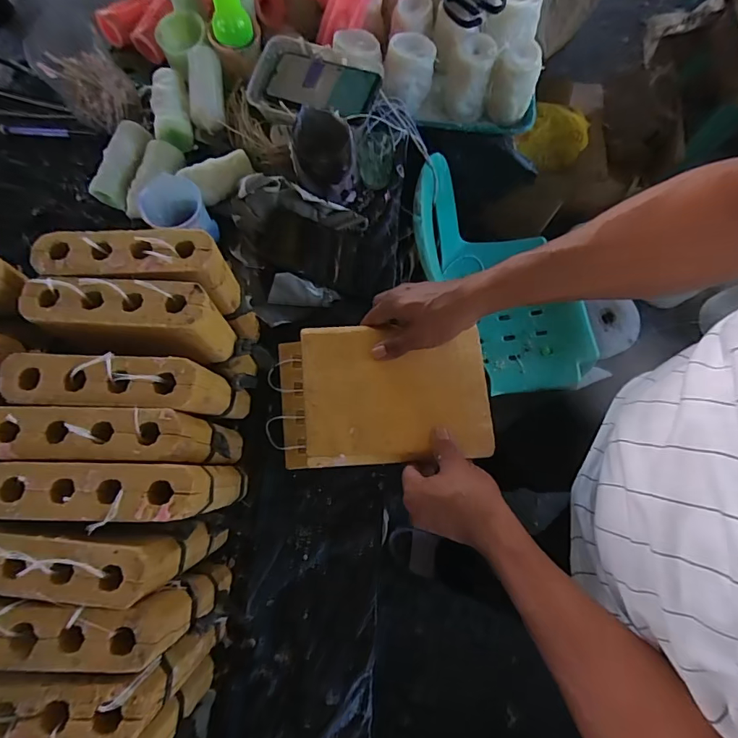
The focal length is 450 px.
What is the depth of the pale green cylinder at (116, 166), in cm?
62.0
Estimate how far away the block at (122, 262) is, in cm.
44.3
